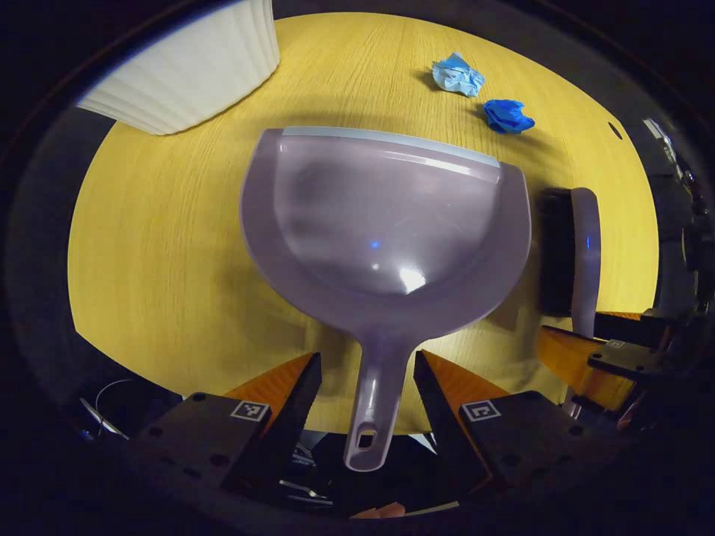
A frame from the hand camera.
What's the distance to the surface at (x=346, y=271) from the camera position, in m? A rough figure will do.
0.17 metres

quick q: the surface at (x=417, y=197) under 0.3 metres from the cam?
yep

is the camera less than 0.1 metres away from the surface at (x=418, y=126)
nope

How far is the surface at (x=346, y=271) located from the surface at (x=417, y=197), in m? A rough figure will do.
0.08 metres

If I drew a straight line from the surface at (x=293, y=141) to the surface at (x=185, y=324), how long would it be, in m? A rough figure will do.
0.21 metres

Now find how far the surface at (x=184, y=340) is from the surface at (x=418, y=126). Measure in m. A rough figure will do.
0.32 metres

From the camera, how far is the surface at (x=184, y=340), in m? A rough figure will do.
0.18 metres

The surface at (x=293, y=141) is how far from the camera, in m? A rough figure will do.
0.17 metres

